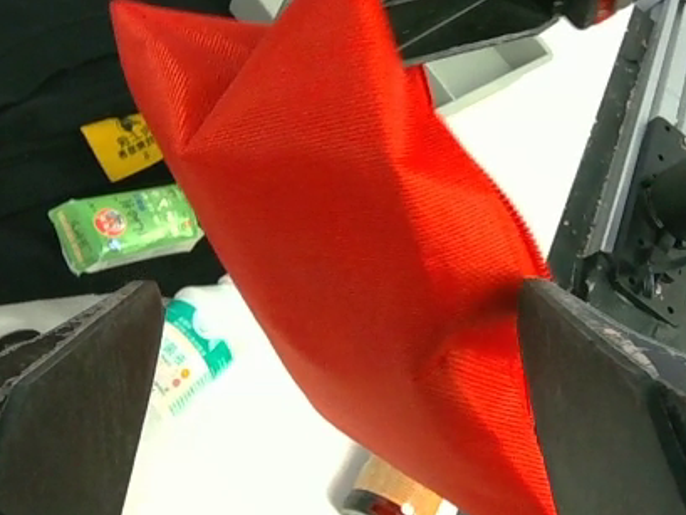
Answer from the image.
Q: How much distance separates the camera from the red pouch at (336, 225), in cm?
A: I'd estimate 14.4 centimeters.
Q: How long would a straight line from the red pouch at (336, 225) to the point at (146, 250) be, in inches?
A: 8.0 inches or so.
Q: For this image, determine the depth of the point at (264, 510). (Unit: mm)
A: It's 341 millimeters away.
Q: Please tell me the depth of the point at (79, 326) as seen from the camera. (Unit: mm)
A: 112 millimeters or so.
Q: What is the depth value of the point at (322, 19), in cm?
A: 13.7 centimeters, roughly.
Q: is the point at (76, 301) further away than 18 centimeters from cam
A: yes
